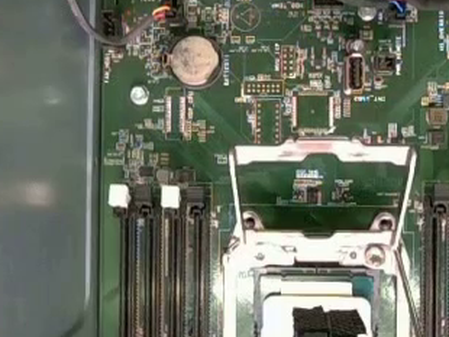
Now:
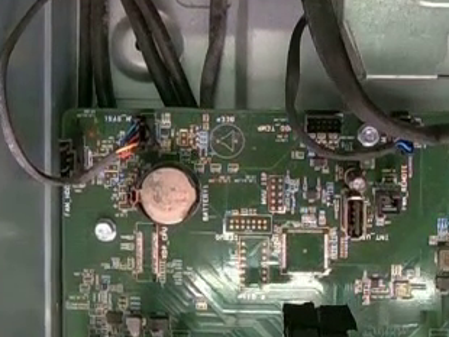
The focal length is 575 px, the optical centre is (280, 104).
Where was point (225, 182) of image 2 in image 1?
[243, 52]
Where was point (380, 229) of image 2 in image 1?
[378, 91]
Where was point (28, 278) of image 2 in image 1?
[74, 123]
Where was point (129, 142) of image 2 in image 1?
[163, 5]
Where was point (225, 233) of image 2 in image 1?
[243, 96]
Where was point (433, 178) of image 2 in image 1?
[424, 47]
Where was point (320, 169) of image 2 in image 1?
[326, 40]
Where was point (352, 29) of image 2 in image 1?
out of view
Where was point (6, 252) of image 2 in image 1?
[60, 87]
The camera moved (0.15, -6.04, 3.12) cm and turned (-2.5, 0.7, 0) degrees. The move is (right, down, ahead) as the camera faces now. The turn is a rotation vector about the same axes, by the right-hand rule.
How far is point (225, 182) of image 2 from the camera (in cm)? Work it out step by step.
In image 1: (243, 52)
Lens distortion: small
Without the rotation = (243, 52) rotated by (2.5, -0.7, 0) degrees = (236, 27)
Parallax in y = 27 - 182 = -155 px
Pixels from centre = 27 - 104 = -77 px
Depth = (focal length · move down - pixels from centre · move ahead) / parallax = (575 · (-6.04) - (-77) · 3.12) / (-155) = (-3473 - (-240.24)) / (-155) = -3232.76 / (-155) = 20.9 cm
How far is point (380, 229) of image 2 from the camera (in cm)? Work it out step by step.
In image 1: (378, 91)
Lens distortion: small
Without the rotation = (378, 91) rotated by (2.5, -0.7, 0) degrees = (371, 66)
Parallax in y = 66 - 229 = -163 px
Pixels from centre = 66 - 104 = -38 px
Depth = (focal length · move down - pixels from centre · move ahead) / parallax = (575 · (-6.04) - (-38) · 3.12) / (-163) = (-3473 - (-118.56)) / (-163) = -3354.44 / (-163) = 20.6 cm
